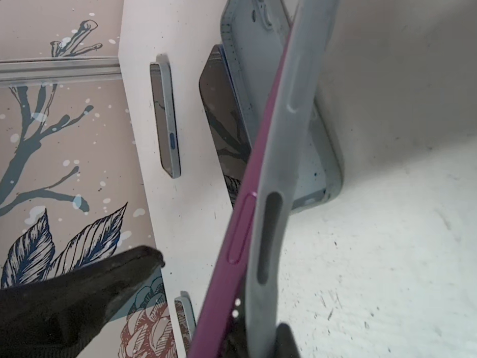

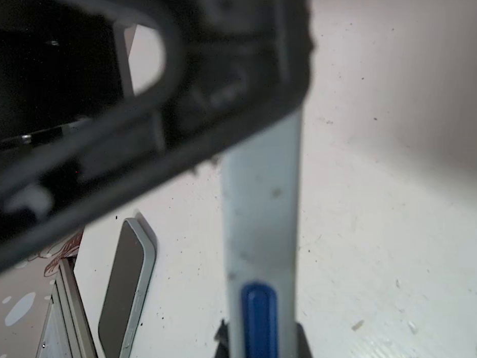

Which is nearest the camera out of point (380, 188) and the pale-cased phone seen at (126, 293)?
Point (380, 188).

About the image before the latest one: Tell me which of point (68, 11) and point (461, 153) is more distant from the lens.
Point (68, 11).

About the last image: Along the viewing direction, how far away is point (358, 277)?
7 inches.

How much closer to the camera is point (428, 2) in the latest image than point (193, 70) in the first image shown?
8 inches.

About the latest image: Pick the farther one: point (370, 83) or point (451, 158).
Point (370, 83).

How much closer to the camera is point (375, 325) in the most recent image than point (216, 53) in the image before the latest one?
4 inches.

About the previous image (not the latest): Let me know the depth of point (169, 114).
18 inches.

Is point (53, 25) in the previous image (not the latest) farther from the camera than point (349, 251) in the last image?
Yep.

